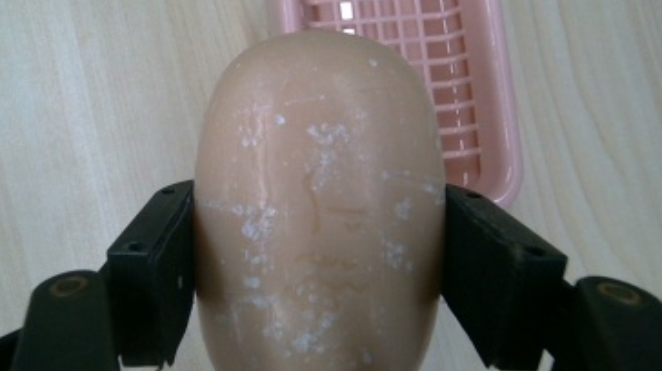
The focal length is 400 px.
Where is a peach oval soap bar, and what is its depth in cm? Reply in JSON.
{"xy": [320, 188], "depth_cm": 7.1}
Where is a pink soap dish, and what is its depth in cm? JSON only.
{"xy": [419, 4], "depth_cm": 16.3}
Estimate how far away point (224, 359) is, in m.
0.080
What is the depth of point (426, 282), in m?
0.080
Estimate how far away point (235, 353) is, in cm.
7.6
